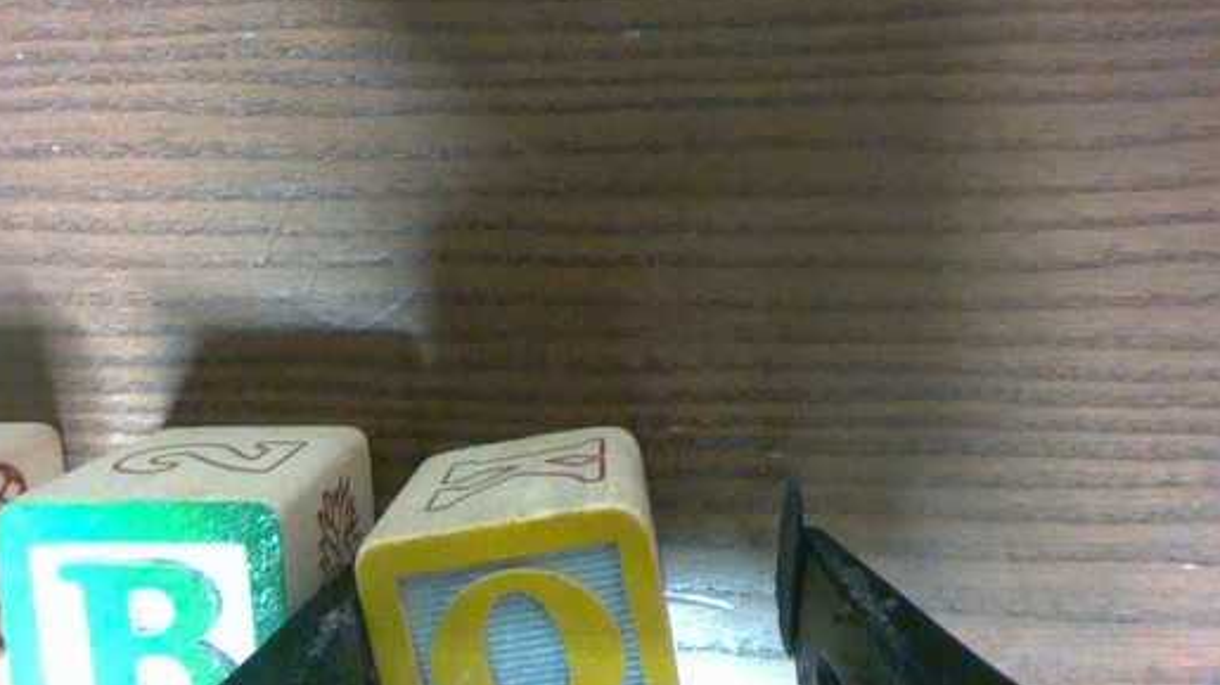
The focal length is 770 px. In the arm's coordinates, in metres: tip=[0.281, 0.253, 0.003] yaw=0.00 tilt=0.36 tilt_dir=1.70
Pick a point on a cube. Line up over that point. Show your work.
Cube: at (505, 560)
Going straight down, the gripper lands at: (574, 613)
Error right in the picture ≈ -0.006 m
Error up in the picture ≈ 0.014 m
Picture right, in the arm's axes = (cos(yaw), sin(yaw)) = (cos(0.00), sin(0.00)) = (1.000, 0.000)
Picture up, in the arm's axes = (-sin(yaw), cos(yaw)) = (0.000, 1.000)
Move = error right × picture right + error up × picture up = -0.006 × (1.000, 0.000) + 0.014 × (0.000, 1.000) = (-0.006, 0.014) m
Goal = tip + move = (0.281, 0.253) + (-0.006, 0.014) = (0.275, 0.267) m
Distance to move = √((-0.006)² + 0.014²) = 0.015 m
Lined up before the move (within 0.02 m)? 0.015 < 0.02, so yes
